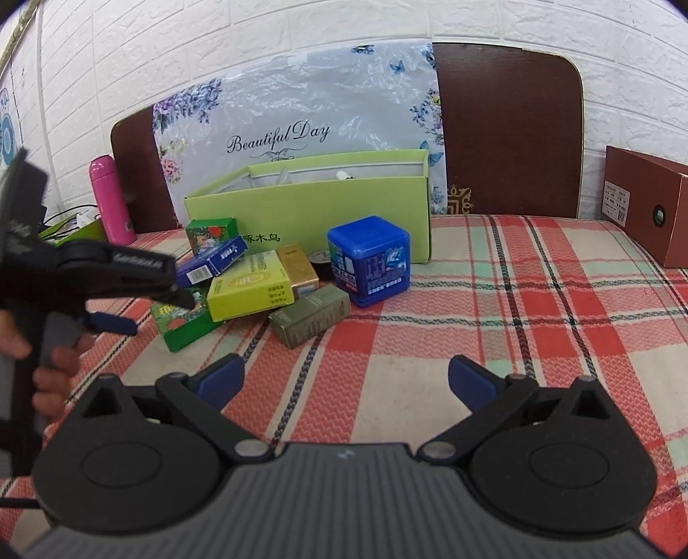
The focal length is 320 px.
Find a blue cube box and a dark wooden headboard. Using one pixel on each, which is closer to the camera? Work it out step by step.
Blue cube box: pixel (369, 249), depth ≈ 24.5 cm
Dark wooden headboard: pixel (512, 105), depth ≈ 33.6 cm
Compare the depths: 24.5 < 33.6
Closer to the camera: blue cube box
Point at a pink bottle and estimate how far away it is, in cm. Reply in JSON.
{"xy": [115, 218], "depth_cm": 51.9}
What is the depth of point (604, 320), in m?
0.20
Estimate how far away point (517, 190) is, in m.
0.39
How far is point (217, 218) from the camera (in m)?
0.34
